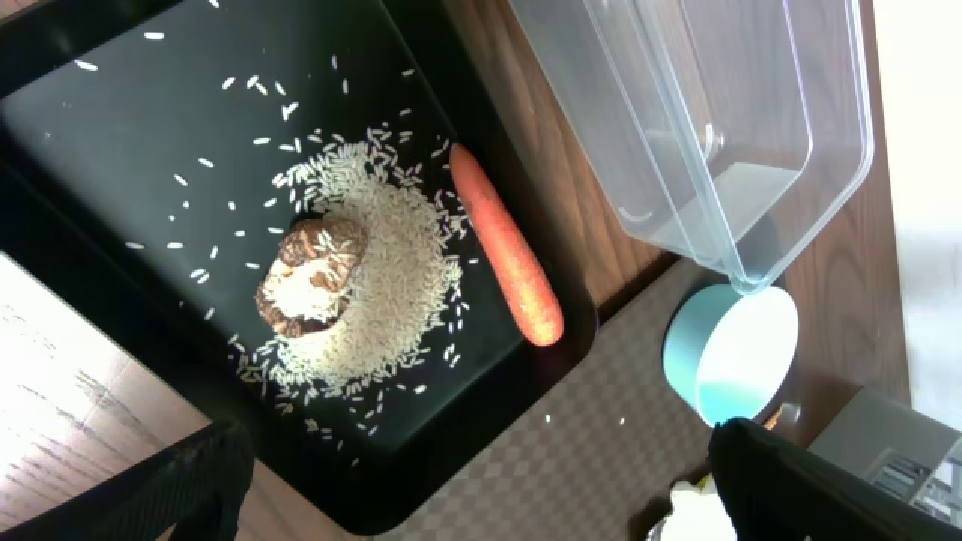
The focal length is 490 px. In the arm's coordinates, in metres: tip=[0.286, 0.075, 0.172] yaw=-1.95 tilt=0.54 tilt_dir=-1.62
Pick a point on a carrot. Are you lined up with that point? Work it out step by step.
Carrot: pixel (522, 280)
Going straight down, the gripper lands at: (317, 258)
Offset right in the image ≈ 0.113 m
Offset up in the image ≈ -0.027 m
Image right, in the arm's axes = (cos(yaw), sin(yaw)) = (cos(-1.95), sin(-1.95)) = (-0.370, -0.929)
Image up, in the arm's axes = (-sin(yaw), cos(yaw)) = (0.929, -0.370)
Move = offset right × image right + offset up × image up = 0.113 × (-0.370, -0.929) + (-0.027) × (0.929, -0.370) = (-0.067, -0.095) m
Target = tip + move = (0.286, 0.075) + (-0.067, -0.095) = (0.219, -0.020) m
Length of the move = √((-0.067)² + (-0.095)²) = 0.116 m
Lined up (within 0.02 m)? 0.116 ≥ 0.02, so no
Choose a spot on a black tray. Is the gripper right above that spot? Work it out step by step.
Black tray: pixel (108, 128)
Going straight down, the gripper lands at: (317, 258)
Offset right in the image ≈ -0.074 m
Offset up in the image ≈ 0.058 m
Image right, in the arm's axes = (cos(yaw), sin(yaw)) = (cos(-1.95), sin(-1.95)) = (-0.370, -0.929)
Image up, in the arm's axes = (-sin(yaw), cos(yaw)) = (0.929, -0.370)
Move = offset right × image right + offset up × image up = -0.074 × (-0.370, -0.929) + 0.058 × (0.929, -0.370) = (0.081, 0.047) m
Target = tip + move = (0.286, 0.075) + (0.081, 0.047) = (0.367, 0.122) m
Length of the move = √(0.081² + 0.047²) = 0.094 m
Lined up (within 0.02 m)? 0.094 ≥ 0.02, so no
